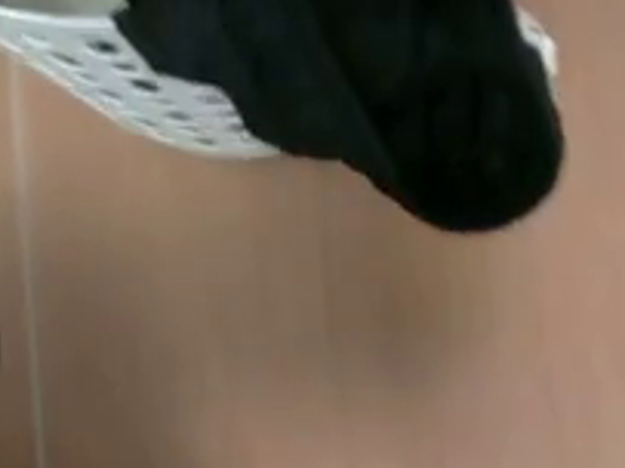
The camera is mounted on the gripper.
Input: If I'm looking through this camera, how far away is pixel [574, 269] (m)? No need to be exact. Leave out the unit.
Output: 0.72
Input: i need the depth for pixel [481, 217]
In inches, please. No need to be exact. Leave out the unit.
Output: 18
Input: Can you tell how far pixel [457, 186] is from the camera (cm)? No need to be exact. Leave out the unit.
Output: 45
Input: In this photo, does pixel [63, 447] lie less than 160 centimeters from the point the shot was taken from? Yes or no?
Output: Yes.
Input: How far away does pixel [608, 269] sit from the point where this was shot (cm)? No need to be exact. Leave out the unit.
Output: 72
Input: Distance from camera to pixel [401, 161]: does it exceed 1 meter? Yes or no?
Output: No.
